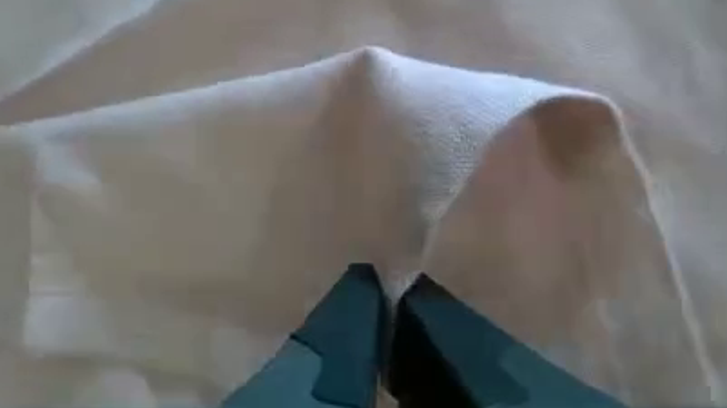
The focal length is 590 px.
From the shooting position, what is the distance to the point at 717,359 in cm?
10.6

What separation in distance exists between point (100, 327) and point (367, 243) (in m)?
0.078

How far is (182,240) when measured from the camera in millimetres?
144

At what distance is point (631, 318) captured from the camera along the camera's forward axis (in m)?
0.112

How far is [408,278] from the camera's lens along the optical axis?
0.098m

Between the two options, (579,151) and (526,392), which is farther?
(579,151)

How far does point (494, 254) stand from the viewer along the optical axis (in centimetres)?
12.0

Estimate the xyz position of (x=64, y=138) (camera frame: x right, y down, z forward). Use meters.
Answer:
(-0.080, -0.017, 0.153)

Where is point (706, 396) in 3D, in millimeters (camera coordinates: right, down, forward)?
(60, 34, 106)

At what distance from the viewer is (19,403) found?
16.2 centimetres

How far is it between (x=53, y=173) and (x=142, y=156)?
0.027m

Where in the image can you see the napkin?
[379, 111]

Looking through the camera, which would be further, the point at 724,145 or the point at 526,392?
the point at 724,145

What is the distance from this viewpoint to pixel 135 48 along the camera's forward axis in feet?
0.517

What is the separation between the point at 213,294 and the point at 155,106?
0.049 meters

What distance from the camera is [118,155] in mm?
147

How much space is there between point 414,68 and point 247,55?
0.046 meters
